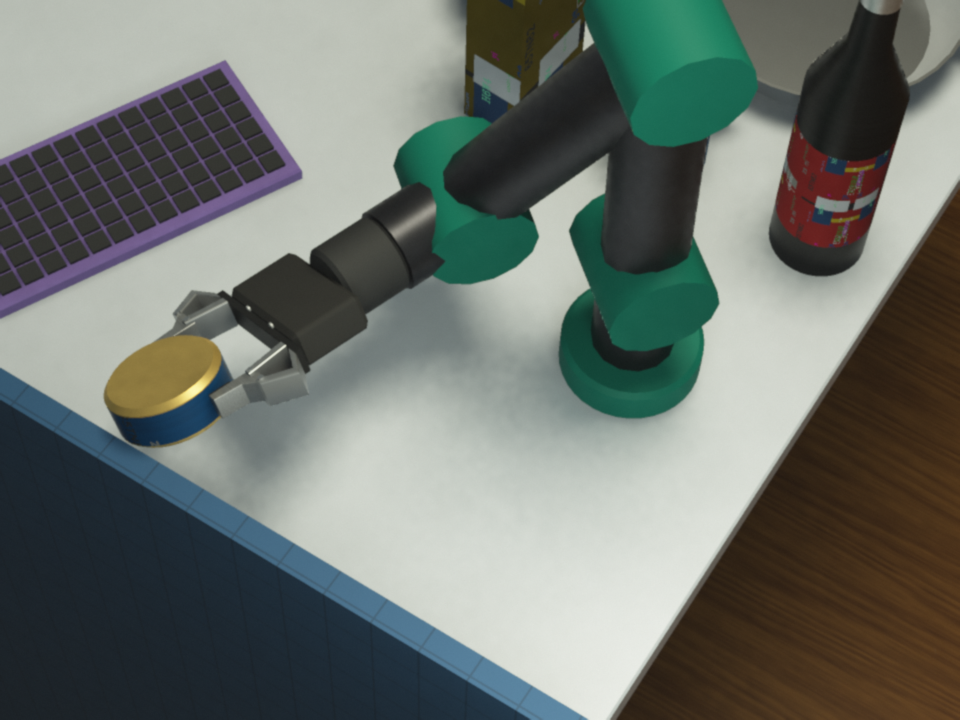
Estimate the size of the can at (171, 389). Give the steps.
True size ~ 8.4 cm
Edge pixels: (113, 419), (225, 363)
Size in the image = sqrt((225 - 113)**2 + (419 - 363)**2) = 125 px
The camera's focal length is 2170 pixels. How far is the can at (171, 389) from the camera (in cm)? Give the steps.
Depth = focal length * true size / size in the image = 2170 * 8.4 / 125 = 145.8 cm
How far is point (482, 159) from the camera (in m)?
1.472
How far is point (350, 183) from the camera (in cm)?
173.0
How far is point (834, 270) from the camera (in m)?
1.688
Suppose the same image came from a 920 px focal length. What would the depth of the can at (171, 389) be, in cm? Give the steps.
Depth = focal length * true size / size in the image = 920 * 8.4 / 125 = 61.8 cm
